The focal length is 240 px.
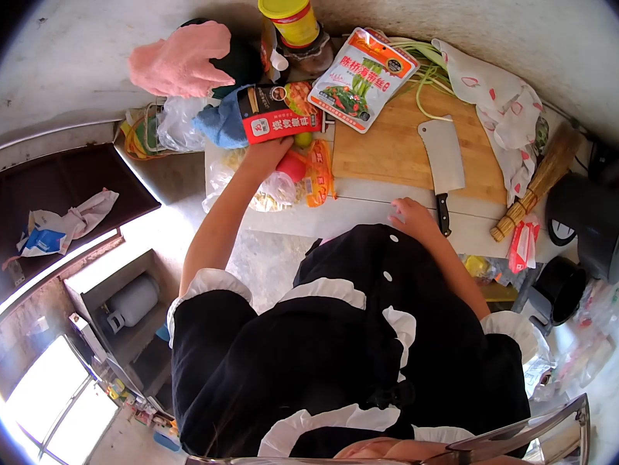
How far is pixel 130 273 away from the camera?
1628mm

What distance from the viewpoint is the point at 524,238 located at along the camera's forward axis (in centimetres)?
47.3

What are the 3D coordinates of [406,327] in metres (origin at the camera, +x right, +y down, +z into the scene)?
(0.086, 0.084, 0.186)

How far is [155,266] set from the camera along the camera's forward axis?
1.90m

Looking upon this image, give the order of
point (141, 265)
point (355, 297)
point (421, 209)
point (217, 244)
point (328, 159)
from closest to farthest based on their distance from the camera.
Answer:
point (355, 297)
point (217, 244)
point (421, 209)
point (328, 159)
point (141, 265)

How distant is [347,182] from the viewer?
1.769 ft

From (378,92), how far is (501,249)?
57.2 cm

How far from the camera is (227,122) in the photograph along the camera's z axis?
1.545 ft

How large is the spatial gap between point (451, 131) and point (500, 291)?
4.083ft

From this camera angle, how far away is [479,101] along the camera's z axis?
368 mm

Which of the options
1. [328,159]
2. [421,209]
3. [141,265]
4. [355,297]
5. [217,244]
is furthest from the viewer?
[141,265]

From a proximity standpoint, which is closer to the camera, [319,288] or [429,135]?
[319,288]

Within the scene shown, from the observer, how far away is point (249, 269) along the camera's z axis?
5.556 feet

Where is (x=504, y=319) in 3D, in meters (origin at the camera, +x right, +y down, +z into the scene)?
(0.279, 0.127, 0.239)

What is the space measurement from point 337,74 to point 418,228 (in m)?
0.36

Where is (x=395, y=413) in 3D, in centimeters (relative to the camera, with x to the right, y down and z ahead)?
(6.2, 13.6, 13.1)

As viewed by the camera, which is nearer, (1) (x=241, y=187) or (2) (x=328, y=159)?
(1) (x=241, y=187)

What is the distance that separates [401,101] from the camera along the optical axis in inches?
17.42

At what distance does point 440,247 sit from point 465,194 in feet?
0.74

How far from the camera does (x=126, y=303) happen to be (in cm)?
156.8

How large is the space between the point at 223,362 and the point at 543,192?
80.6 cm

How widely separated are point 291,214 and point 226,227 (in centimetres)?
23.8

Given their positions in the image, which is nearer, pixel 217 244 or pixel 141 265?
pixel 217 244
